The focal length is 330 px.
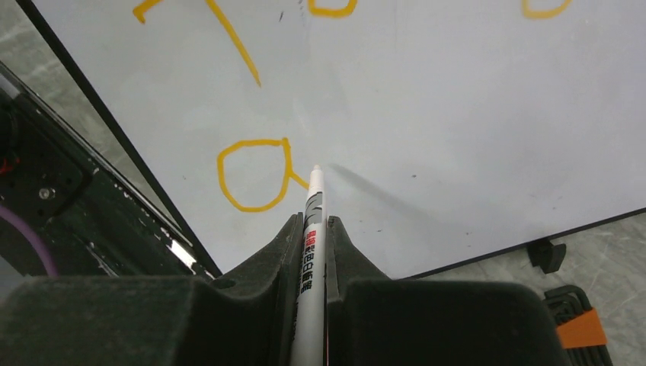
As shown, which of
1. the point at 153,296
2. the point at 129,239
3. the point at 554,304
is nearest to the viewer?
the point at 153,296

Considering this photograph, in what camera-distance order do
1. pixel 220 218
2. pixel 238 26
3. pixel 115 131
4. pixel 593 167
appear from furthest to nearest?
pixel 593 167, pixel 220 218, pixel 115 131, pixel 238 26

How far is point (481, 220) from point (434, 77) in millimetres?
128

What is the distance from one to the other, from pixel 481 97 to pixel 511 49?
2.9 cm

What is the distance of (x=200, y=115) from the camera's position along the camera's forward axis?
0.579 ft

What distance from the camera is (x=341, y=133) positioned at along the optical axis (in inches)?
7.69

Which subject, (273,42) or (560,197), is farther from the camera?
(560,197)

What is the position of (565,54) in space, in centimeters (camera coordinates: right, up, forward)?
(13.3, 7.1, 18.3)

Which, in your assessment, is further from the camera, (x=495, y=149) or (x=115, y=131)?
(x=495, y=149)

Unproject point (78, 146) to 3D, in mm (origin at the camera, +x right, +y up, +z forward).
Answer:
(-247, 34, 322)

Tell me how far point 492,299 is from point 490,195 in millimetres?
232

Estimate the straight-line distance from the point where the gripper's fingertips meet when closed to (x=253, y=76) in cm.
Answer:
8.2

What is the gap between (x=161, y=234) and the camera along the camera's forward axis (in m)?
0.316

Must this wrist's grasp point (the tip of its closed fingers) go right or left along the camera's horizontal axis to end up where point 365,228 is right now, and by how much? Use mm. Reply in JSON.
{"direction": "right", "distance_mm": 32}

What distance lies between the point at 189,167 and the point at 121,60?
64 mm

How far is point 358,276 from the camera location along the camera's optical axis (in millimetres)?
81

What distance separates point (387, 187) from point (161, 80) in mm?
147

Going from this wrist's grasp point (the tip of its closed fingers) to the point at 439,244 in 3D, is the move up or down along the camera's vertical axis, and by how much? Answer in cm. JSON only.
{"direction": "down", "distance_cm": 3.2}

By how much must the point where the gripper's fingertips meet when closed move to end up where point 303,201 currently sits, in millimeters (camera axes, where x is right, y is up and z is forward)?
(-11, 5, 70)

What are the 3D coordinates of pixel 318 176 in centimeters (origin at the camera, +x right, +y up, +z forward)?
(-0.6, 0.3, 17.2)

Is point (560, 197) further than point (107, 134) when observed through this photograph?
No

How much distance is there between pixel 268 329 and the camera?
0.060 m

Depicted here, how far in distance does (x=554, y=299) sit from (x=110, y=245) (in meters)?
0.416

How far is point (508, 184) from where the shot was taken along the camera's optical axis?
0.781 ft

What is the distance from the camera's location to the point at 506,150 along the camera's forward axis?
0.721 ft

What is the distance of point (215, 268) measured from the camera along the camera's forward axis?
0.242m

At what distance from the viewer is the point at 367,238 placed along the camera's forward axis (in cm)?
24.7
